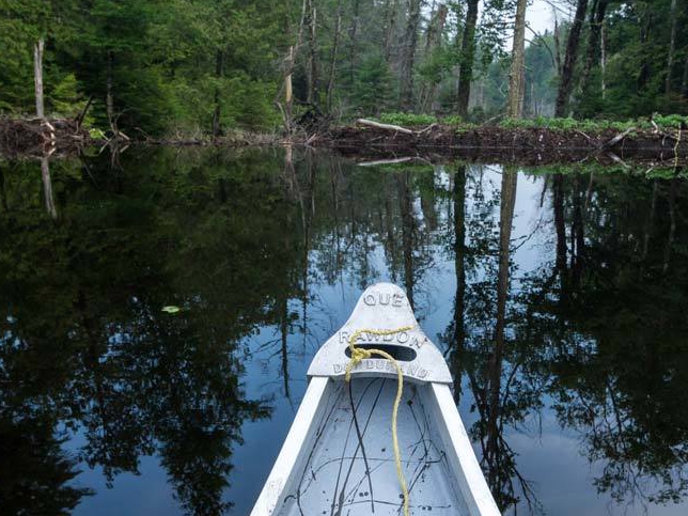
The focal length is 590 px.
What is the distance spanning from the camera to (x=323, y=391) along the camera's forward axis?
8.98 feet

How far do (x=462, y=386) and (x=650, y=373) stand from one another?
53.0 inches

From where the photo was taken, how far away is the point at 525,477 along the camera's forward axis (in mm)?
2972

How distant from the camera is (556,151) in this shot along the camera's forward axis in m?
22.5

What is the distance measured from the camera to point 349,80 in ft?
132

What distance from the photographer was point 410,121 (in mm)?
23368

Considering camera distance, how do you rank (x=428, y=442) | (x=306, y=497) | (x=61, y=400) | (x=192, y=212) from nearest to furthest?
1. (x=306, y=497)
2. (x=428, y=442)
3. (x=61, y=400)
4. (x=192, y=212)

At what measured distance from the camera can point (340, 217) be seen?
9.80m

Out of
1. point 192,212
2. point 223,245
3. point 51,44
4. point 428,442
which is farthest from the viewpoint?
point 51,44

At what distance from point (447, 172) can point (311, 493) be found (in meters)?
15.4

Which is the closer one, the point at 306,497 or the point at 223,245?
the point at 306,497

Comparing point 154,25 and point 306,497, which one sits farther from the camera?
point 154,25

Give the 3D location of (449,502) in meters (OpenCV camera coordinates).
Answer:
(0.41, 0.94, 2.19)

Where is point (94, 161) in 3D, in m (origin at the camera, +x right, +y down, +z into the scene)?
(-7.18, -2.72, 17.38)

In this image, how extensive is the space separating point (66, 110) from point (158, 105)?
182 inches

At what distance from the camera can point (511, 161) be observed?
20907mm

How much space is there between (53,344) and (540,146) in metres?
21.1

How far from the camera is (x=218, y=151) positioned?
78.6ft

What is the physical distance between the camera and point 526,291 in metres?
6.09

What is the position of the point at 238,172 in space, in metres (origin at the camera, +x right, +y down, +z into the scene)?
(-2.68, -2.14, 15.36)

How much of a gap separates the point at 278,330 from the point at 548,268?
360cm

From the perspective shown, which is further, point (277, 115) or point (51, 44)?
point (277, 115)

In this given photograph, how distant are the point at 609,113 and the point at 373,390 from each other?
30895 mm
